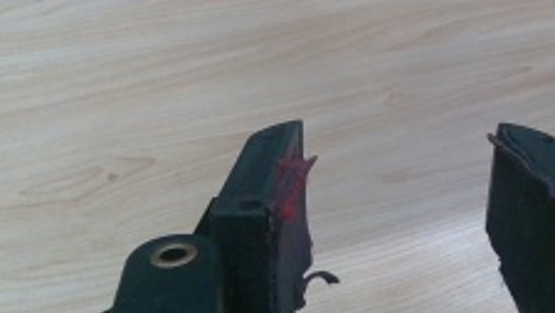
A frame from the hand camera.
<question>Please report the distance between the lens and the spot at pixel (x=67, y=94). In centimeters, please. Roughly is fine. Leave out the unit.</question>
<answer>32</answer>
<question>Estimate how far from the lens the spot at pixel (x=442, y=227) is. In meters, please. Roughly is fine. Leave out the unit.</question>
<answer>0.25</answer>
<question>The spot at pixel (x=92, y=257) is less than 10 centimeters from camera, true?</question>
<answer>No.</answer>
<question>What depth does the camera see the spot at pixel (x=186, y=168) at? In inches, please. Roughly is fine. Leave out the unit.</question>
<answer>11</answer>
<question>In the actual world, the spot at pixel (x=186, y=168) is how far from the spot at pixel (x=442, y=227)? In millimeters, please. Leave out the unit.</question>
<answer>132</answer>
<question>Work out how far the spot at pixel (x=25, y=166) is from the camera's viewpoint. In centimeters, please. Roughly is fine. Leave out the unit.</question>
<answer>28</answer>
